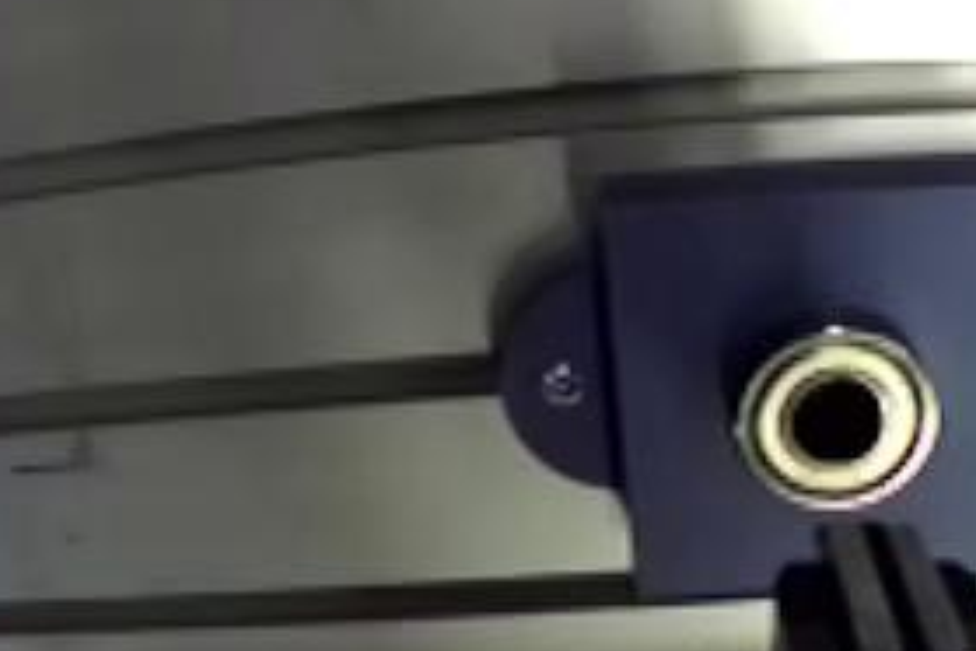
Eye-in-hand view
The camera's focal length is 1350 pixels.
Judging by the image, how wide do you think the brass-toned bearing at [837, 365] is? approx. 1.3 inches
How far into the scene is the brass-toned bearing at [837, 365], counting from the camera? approx. 8.8 inches
